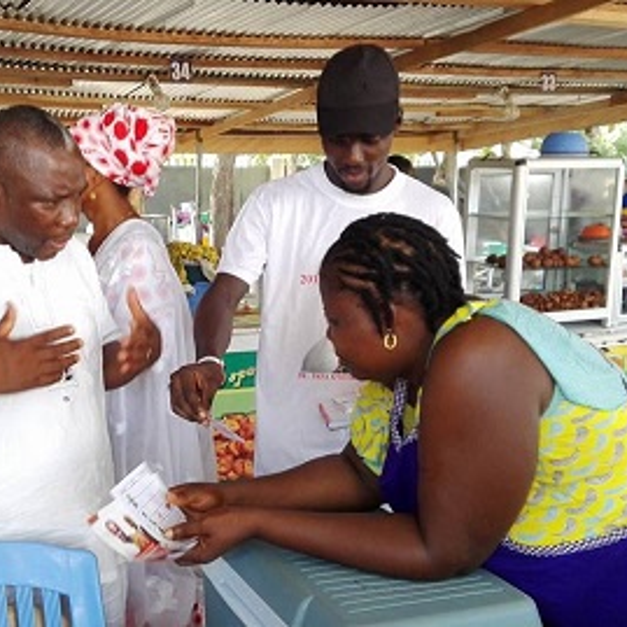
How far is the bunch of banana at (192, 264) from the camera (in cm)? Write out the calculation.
Endpoints: (169, 256), (219, 256)
True span ≈ 34.8 cm
Span in the image = 219 − 169 = 50 px
Focal length ≈ 840 px
Depth = focal length × true span / span in the image = 840 × 34.8 / 50 = 584.6 cm
